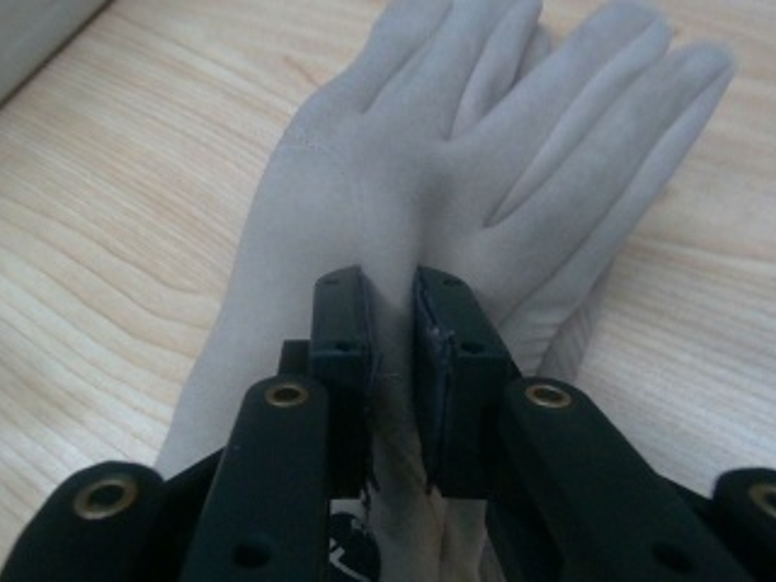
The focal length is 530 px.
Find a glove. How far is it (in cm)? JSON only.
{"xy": [478, 156], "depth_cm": 12.8}
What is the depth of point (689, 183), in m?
0.152
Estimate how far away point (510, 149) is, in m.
0.128
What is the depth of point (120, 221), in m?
0.184
